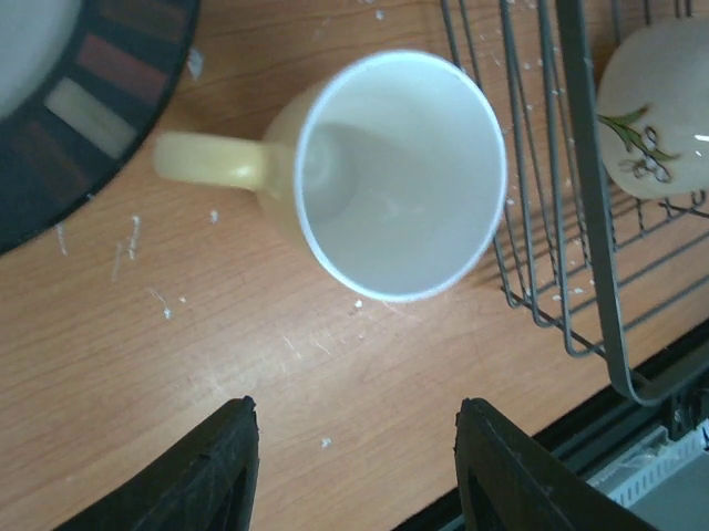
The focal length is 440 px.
### Which of the mug near 401,183 and the spot at 706,131 is the camera farther from?
[A] the spot at 706,131 [B] the mug near 401,183
A

### Need the farther of the spot at 26,384 and the spot at 383,475 from the camera.
[A] the spot at 26,384 [B] the spot at 383,475
B

### The spot at 679,167 — depth?
[A] 0.262 m [B] 0.131 m
A

### What is the depth value of the spot at 307,51?
[A] 1.534 m [B] 0.419 m [C] 0.801 m [D] 0.219 m
D

